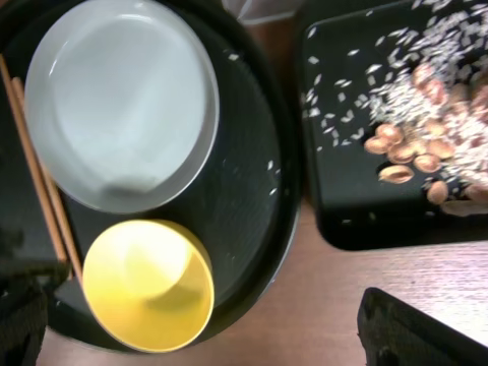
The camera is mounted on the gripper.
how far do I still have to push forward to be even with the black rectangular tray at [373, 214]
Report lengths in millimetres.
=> 168mm
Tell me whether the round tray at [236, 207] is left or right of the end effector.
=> right
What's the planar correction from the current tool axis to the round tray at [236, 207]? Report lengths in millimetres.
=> 31mm to the right, then 75mm down
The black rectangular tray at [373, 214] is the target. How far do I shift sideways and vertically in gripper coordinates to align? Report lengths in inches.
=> 6in to the right, then 3in down
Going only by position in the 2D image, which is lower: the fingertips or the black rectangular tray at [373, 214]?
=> the fingertips
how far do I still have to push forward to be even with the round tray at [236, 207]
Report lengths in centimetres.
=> 19cm
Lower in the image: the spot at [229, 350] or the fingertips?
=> the spot at [229, 350]
